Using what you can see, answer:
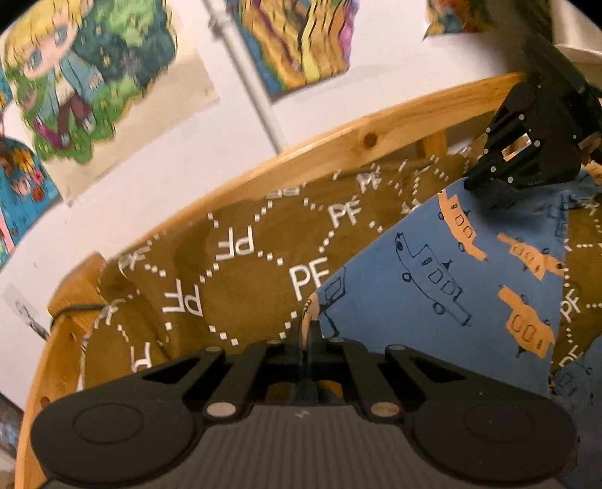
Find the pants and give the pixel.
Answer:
(433, 263)

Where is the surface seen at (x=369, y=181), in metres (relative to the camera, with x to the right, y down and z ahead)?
(0.074, -0.092, 0.304)

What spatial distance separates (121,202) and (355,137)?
346 mm

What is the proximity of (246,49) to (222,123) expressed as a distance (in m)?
0.11

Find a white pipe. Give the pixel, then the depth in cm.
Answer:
[248, 75], 31.5 cm

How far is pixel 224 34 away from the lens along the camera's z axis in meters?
0.27

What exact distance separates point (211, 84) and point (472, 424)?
41.1 cm

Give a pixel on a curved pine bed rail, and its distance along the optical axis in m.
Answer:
(339, 151), 0.337 m

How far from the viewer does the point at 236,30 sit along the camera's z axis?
0.27 meters

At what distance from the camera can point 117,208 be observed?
0.34 metres

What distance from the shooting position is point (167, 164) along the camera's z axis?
0.34m

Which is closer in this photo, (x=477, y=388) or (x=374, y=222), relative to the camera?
(x=477, y=388)

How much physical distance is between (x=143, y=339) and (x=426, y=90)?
0.53 metres

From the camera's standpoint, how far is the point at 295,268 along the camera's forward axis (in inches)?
9.01

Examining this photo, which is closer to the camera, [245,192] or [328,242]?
[328,242]

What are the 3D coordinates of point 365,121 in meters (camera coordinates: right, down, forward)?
(0.080, -0.186, 0.332)

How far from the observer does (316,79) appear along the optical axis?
0.34 metres

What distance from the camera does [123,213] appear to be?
1.156 feet

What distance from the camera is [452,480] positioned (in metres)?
0.03

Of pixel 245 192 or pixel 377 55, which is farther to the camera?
pixel 377 55
